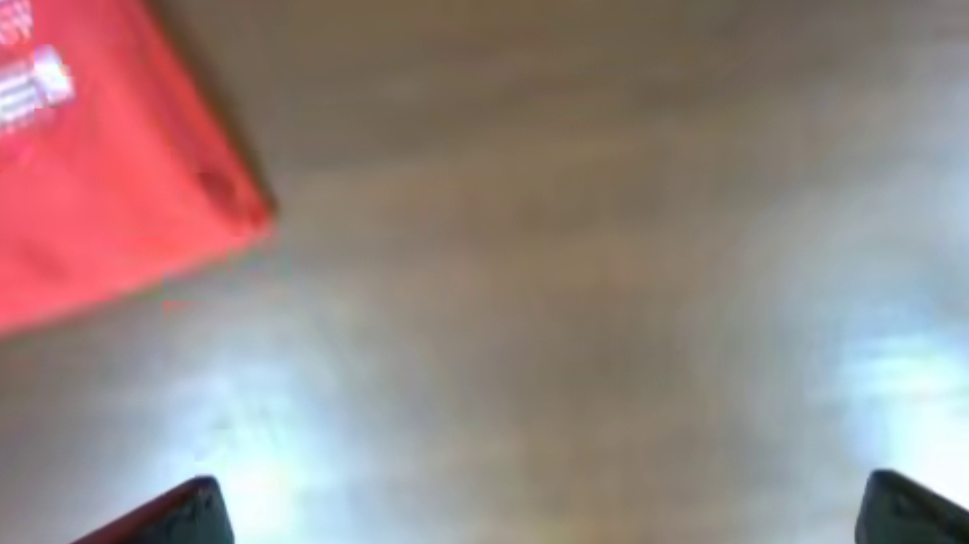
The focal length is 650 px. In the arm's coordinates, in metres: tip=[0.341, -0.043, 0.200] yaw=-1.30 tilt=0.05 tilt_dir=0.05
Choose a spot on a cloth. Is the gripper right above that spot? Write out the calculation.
Cloth: pixel (81, 189)
Spot straight below the gripper: (544, 163)
Gap right in the picture ≈ -0.189 m
Gap up in the picture ≈ -0.006 m
Picture right, in the arm's axes = (cos(yaw), sin(yaw)) = (cos(-1.30), sin(-1.30)) = (0.267, -0.964)
Picture up, in the arm's axes = (-sin(yaw), cos(yaw)) = (0.964, 0.267)
Move = gap right * picture right + gap up * picture up = -0.189 * (0.267, -0.964) + (-0.006) * (0.964, 0.267) = (-0.056, 0.181) m
Target = tip + move = (0.341, -0.043) + (-0.056, 0.181) = (0.285, 0.138) m
Distance to move = sqrt((-0.056)^2 + 0.181^2) = 0.189 m
Lined up (within 0.02 m)? 0.189 >= 0.02, so no
